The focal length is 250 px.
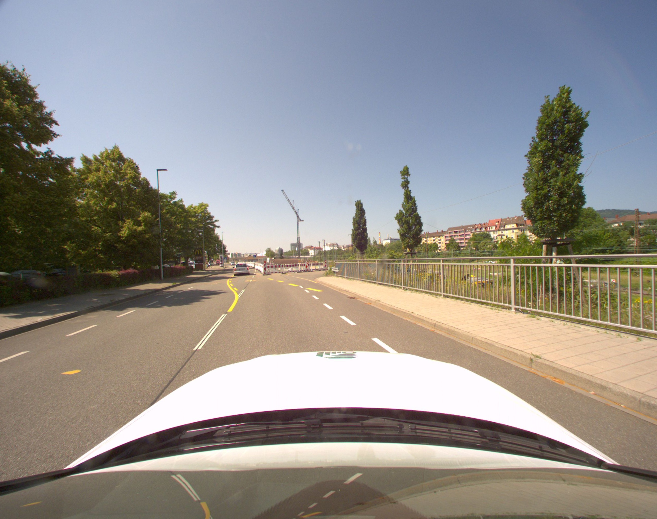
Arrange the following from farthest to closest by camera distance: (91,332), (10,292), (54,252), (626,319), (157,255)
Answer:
(157,255), (54,252), (10,292), (91,332), (626,319)

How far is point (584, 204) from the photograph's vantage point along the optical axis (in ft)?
20.4

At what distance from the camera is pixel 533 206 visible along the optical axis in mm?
6942

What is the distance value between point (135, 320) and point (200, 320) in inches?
78.4

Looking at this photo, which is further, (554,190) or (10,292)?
(10,292)

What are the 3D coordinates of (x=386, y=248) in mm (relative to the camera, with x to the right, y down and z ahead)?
(6174, -1071, 28143)

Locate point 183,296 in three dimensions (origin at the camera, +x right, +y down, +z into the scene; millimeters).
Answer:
(-7157, 1828, 11771)

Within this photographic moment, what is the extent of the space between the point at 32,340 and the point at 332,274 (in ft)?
55.0

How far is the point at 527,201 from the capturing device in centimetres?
714

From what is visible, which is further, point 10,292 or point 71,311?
point 10,292

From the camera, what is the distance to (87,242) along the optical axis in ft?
42.8

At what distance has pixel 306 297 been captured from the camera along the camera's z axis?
10135mm

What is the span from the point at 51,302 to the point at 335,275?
15715mm

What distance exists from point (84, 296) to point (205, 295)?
233 inches

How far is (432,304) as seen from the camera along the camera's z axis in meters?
6.97

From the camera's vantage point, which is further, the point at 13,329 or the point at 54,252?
the point at 54,252

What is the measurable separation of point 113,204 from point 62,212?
11.0 meters

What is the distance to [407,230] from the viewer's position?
1324 cm

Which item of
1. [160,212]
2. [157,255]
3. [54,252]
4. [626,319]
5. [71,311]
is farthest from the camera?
[160,212]

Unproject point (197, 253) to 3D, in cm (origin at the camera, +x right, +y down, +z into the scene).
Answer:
(-2696, -96, 4898)

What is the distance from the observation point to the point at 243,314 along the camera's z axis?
7311mm

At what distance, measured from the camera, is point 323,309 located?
24.8 ft

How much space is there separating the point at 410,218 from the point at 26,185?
1780 cm
